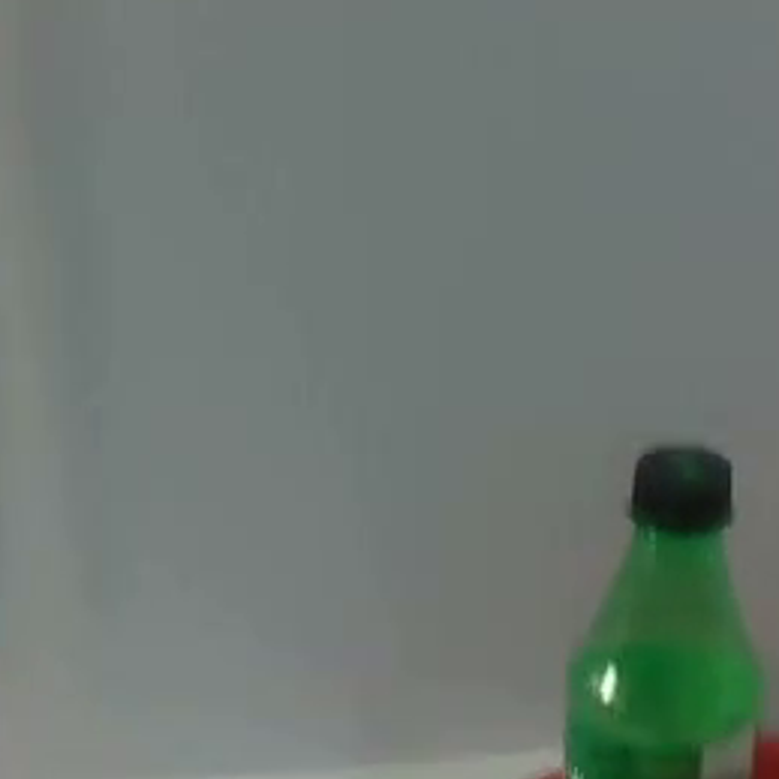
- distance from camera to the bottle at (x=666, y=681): 55.5 centimetres
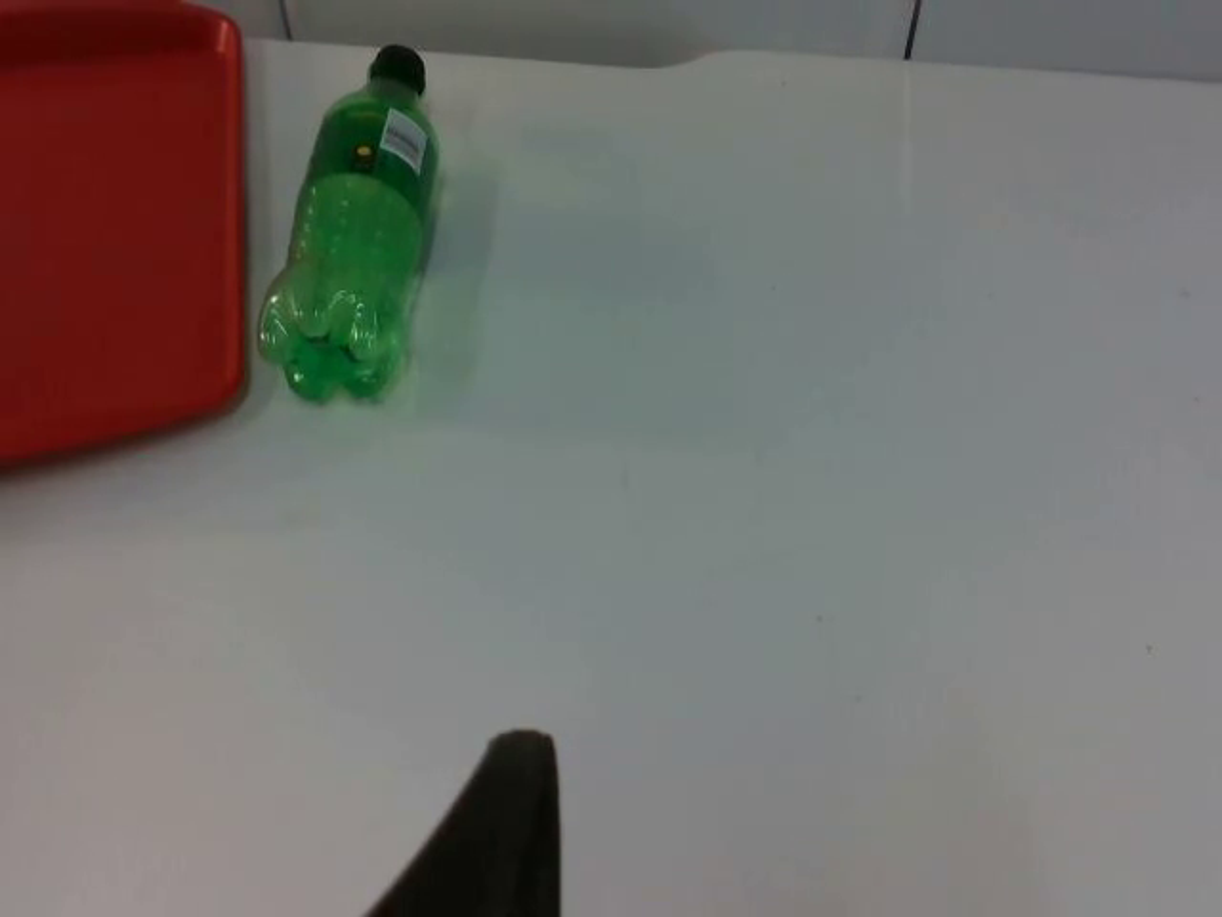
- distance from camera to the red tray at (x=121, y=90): 68.5 centimetres
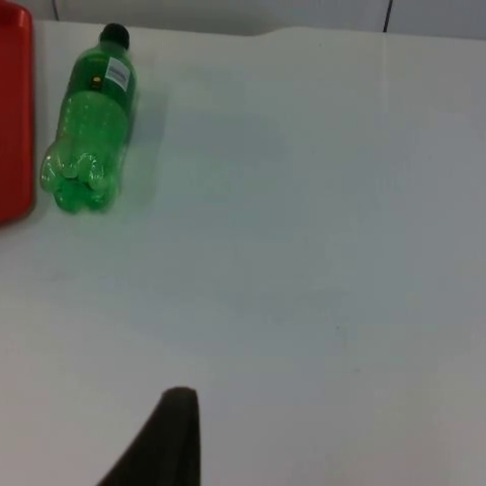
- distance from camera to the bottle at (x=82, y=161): 49.2 centimetres
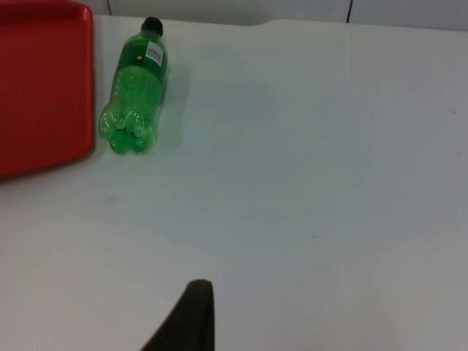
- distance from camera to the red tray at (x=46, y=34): 68.5 centimetres
